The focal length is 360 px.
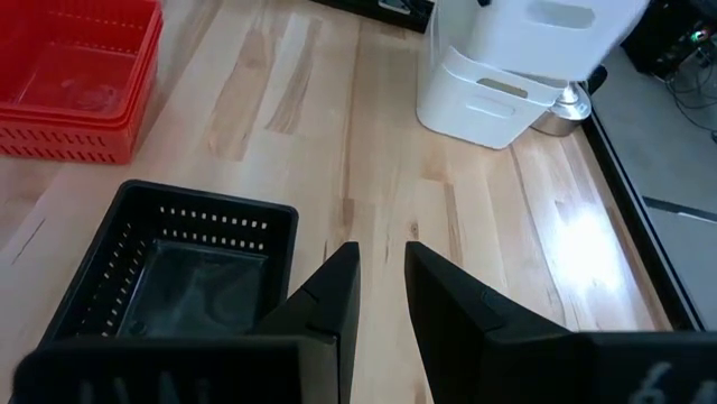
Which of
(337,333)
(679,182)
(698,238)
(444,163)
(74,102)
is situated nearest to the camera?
(337,333)

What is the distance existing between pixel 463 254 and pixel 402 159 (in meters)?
0.12

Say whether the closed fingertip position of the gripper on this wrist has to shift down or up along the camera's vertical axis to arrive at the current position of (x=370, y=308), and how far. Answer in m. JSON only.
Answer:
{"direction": "down", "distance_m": 0.064}

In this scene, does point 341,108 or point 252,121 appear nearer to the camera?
point 252,121

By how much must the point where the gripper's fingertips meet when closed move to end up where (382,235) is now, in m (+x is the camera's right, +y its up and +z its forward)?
(0.013, -0.011, 0.220)

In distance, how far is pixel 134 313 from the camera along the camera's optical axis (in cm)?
23.7

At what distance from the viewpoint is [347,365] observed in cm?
7.6

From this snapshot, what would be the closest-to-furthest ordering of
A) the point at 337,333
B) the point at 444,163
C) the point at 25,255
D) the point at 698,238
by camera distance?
the point at 337,333 < the point at 25,255 < the point at 444,163 < the point at 698,238

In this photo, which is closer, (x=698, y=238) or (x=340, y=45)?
(x=340, y=45)

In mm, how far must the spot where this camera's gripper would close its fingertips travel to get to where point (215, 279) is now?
189

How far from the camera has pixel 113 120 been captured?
0.818 feet

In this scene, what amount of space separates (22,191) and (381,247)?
27.7cm

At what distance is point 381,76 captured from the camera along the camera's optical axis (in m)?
0.47

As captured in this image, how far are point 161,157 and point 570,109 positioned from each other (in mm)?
484

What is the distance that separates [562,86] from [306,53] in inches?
11.39

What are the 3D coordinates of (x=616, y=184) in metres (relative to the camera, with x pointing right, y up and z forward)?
(0.323, 0.021, 0.451)

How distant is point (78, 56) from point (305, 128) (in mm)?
218

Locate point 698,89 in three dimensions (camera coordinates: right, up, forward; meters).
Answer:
(2.500, 0.820, 2.658)

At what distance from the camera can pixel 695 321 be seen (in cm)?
34.9

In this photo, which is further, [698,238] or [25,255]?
[698,238]

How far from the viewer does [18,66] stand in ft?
0.98

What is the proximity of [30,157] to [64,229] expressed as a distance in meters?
0.07

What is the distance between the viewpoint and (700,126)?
249.4cm

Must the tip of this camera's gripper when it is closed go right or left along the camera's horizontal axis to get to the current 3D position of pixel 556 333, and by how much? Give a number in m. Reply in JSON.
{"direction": "right", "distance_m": 0.021}

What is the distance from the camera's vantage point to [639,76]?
269.5cm

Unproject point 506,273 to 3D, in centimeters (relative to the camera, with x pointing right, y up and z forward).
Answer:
(14.0, -6.6, 34.1)

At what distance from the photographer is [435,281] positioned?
79mm
